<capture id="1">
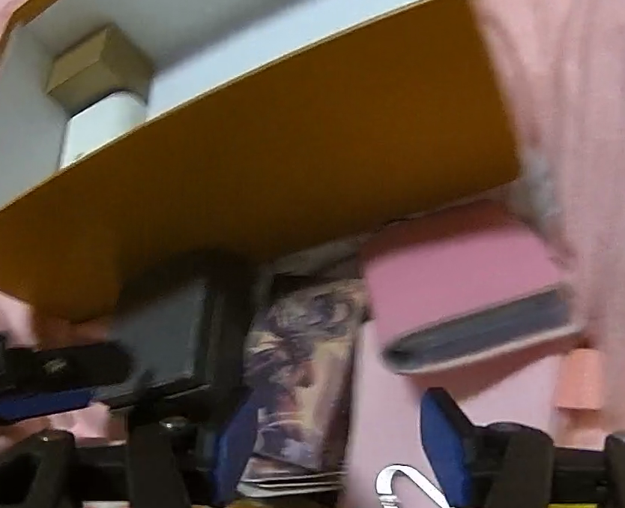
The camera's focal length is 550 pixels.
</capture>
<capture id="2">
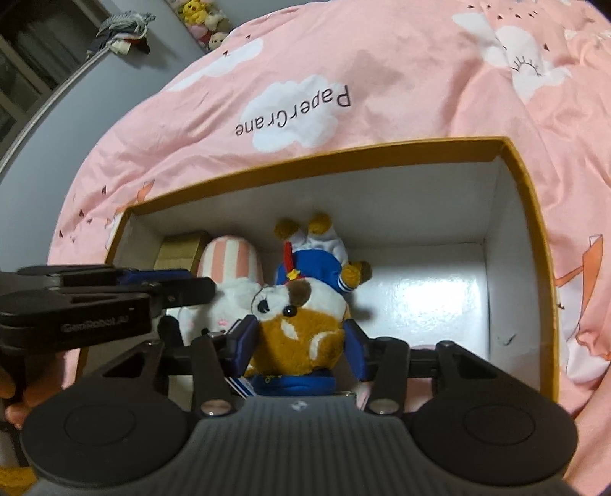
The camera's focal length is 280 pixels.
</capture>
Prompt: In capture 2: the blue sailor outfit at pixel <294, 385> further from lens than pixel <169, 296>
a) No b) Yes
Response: a

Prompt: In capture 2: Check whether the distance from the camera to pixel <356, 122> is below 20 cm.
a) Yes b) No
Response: b

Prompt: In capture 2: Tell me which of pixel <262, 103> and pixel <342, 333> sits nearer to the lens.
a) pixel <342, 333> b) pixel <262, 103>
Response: a

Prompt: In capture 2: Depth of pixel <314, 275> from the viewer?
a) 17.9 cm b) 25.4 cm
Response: a

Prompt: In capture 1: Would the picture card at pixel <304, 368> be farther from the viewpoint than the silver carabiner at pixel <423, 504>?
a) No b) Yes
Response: b

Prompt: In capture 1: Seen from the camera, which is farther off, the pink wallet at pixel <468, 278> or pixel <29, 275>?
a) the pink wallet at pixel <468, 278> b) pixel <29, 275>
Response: b

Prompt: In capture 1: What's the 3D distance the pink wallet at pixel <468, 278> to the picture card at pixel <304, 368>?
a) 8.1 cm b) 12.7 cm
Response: a

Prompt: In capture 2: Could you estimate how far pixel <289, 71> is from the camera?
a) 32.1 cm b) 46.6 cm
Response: a

